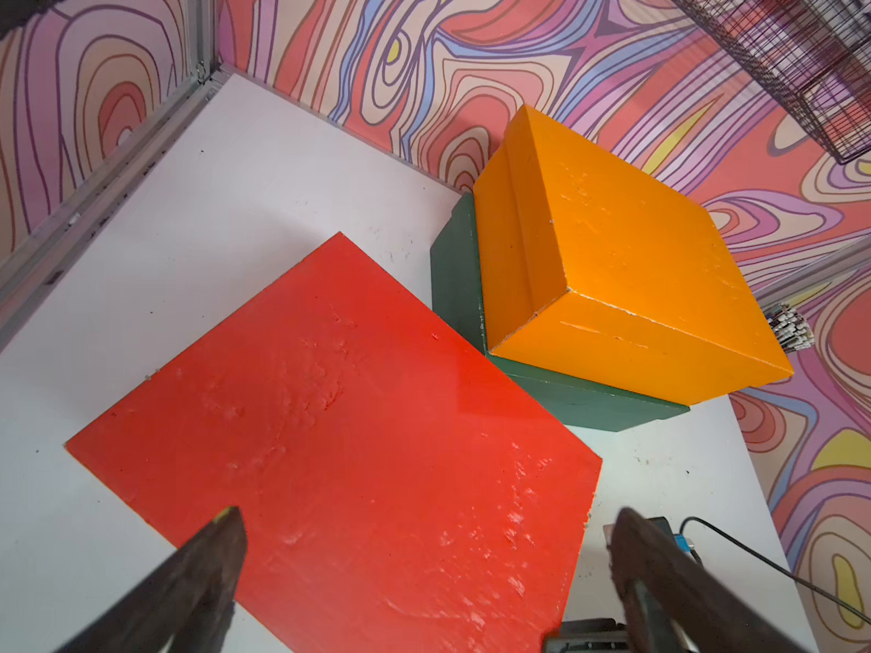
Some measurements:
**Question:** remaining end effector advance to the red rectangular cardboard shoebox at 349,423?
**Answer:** Approximately 15.1 centimetres.

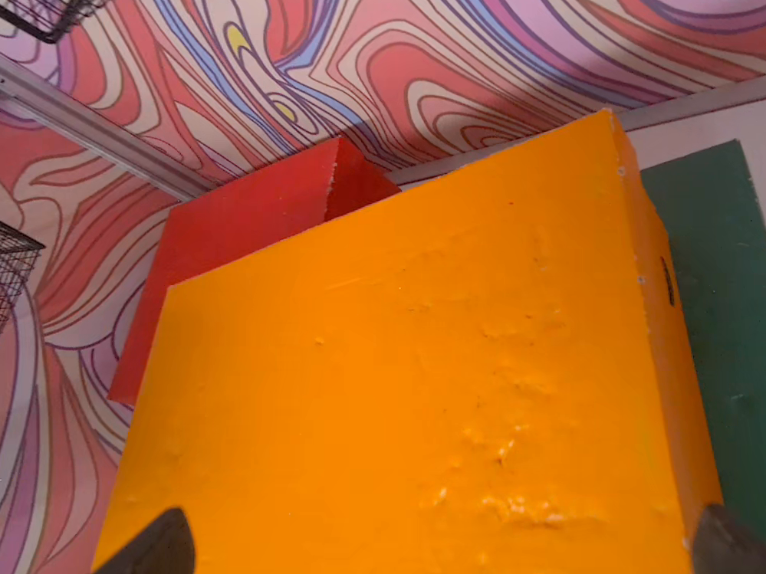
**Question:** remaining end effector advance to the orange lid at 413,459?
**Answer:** Approximately 8.9 centimetres.

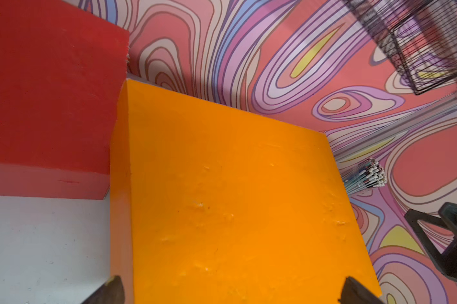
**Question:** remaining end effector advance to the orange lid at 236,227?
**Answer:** Approximately 9.7 centimetres.

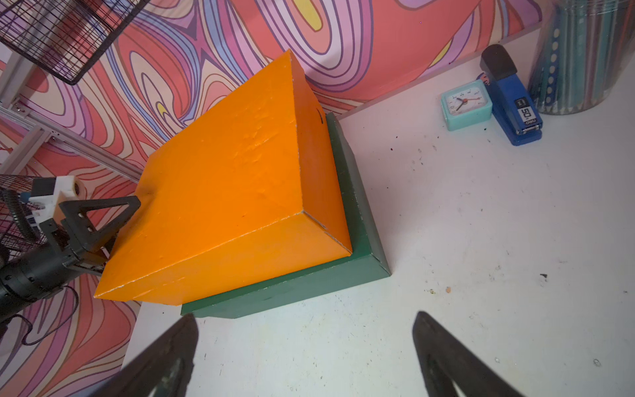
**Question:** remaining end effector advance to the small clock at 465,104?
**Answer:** Approximately 34.4 centimetres.

